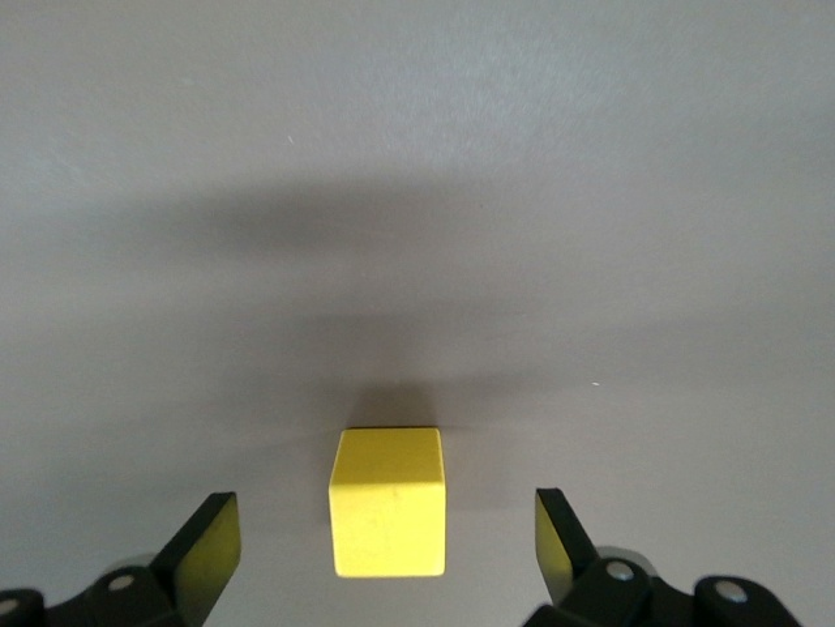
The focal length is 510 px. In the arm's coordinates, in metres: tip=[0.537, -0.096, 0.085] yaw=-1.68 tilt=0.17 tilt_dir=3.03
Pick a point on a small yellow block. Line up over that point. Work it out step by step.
Small yellow block: at (386, 500)
Going straight down, the gripper lands at: (396, 386)
Offset right in the picture: about -0.003 m
Offset up in the picture: about -0.029 m
Picture right, in the arm's axes = (cos(yaw), sin(yaw)) = (cos(-1.68), sin(-1.68)) = (-0.109, -0.994)
Picture up, in the arm's axes = (-sin(yaw), cos(yaw)) = (0.994, -0.109)
Move = offset right * picture right + offset up * picture up = -0.003 * (-0.109, -0.994) + (-0.029) * (0.994, -0.109) = (-0.028, 0.006) m
Goal = tip + move = (0.537, -0.096) + (-0.028, 0.006) = (0.509, -0.090) m
Length of the move = sqrt((-0.028)^2 + 0.006^2) = 0.029 m
Lined up to begin with (within 0.02 m)? 0.029 >= 0.02, so no
